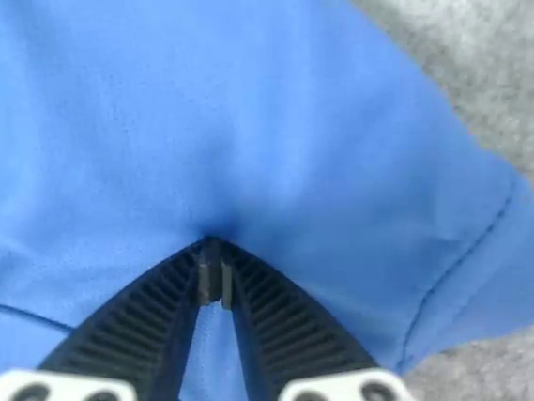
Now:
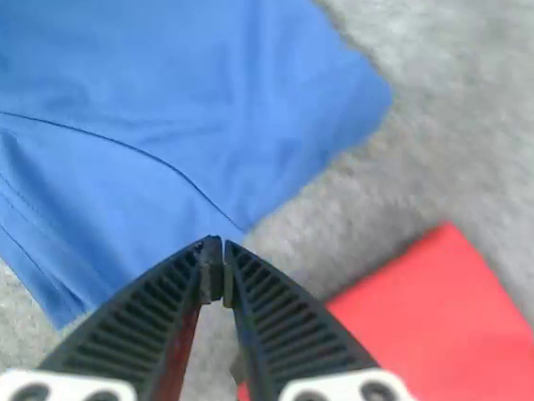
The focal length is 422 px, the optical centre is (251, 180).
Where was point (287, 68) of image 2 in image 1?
[340, 174]
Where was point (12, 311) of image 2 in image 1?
out of view
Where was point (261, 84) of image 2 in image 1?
[283, 204]
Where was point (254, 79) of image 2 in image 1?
[270, 194]
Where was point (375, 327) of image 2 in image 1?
out of view
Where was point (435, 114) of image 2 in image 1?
out of view
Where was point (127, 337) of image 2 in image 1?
on the gripper
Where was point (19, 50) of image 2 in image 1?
out of view
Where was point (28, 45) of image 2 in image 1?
out of view
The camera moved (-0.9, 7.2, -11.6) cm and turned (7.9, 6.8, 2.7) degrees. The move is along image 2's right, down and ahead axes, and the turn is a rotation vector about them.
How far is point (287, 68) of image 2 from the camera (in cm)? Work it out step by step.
In image 1: (340, 174)
Lens distortion: small
With the camera's turn undone = (340, 174) rotated by (-7.9, -6.8, -2.7) degrees = (290, 229)
Disparity in y = 229 - 68 = 161 px
Pixels from centre = 229 - 180 = 49 px
Depth = (focal length × move down - pixels from centre × move ahead) / disparity = (422 × 7.2 - 49 × (-11.6)) / 161 = (3038.4 - (-568.4)) / 161 = 3606.8 / 161 = 22.4 cm
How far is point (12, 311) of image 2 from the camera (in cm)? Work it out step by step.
In image 1: out of view, so can't triangulate
Depth by eye ≈ 24.3 cm
